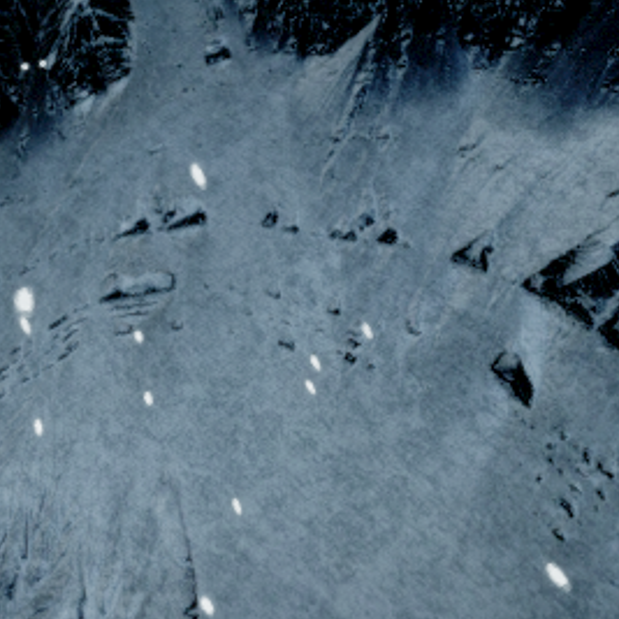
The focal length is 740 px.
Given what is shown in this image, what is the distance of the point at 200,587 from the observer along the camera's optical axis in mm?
3549

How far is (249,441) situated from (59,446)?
3.44 ft

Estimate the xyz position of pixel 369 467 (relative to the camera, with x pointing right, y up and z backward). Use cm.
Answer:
(26, -70, -357)

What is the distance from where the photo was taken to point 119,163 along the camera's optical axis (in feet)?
14.8

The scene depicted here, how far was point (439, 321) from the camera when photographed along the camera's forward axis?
3710mm

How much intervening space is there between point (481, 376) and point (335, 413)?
0.71m

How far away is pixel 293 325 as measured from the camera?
3.91 meters

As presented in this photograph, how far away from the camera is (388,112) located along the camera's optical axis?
4.16 m

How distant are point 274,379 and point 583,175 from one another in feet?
5.95

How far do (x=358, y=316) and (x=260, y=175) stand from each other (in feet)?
3.52

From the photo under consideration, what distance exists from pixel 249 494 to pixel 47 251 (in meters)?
1.97

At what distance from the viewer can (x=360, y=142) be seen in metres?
4.17

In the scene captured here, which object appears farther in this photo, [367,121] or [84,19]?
[84,19]

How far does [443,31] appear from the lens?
416 centimetres

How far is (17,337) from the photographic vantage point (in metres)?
4.29

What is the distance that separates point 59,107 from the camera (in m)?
4.78

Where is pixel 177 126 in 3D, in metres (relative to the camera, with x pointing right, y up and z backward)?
(-0.84, 1.16, -4.51)

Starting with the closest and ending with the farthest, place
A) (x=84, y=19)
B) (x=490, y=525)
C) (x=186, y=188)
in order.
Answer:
1. (x=490, y=525)
2. (x=186, y=188)
3. (x=84, y=19)

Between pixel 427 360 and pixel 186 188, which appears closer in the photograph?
pixel 427 360

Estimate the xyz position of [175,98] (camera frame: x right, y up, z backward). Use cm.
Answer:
(-87, 137, -458)

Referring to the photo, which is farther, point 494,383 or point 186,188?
point 186,188

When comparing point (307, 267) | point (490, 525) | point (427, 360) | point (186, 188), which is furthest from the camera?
point (186, 188)

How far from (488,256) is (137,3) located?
301 cm
